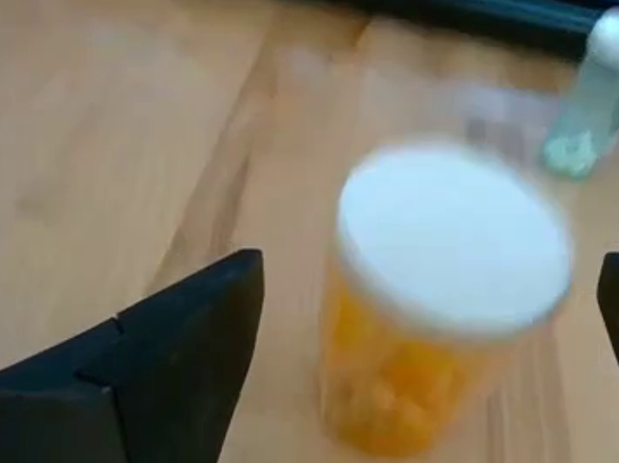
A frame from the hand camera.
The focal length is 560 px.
Query: Where should a highlight box go to cover the orange medicine bottle located at column 432, row 307, right or left?
A) left
B) right
Result: B
Query: Mirror the photo across its vertical centre line. From the orange medicine bottle located at column 432, row 307, which way is the teal bottle located at column 604, row 92 now, right or left?
A) right
B) left
Result: B
Query: Suppose one were moved onto the camera's line of sight to the other, both keeping their distances. Which of the orange medicine bottle located at column 432, row 307 or the teal bottle located at column 604, row 92 would be blocked?
A) the teal bottle
B) the orange medicine bottle
Result: A
